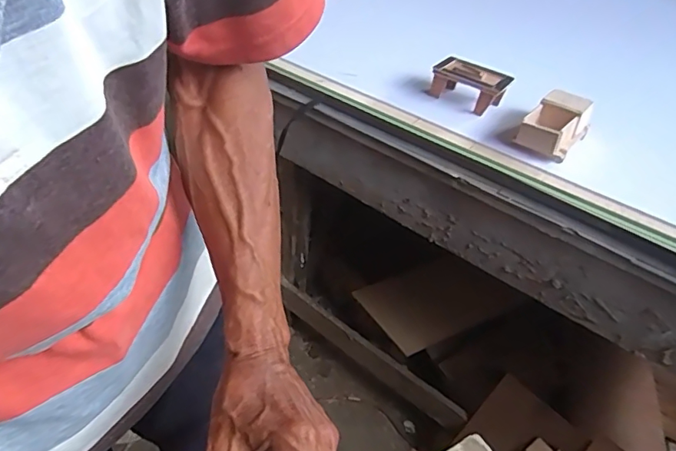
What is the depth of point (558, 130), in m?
0.701
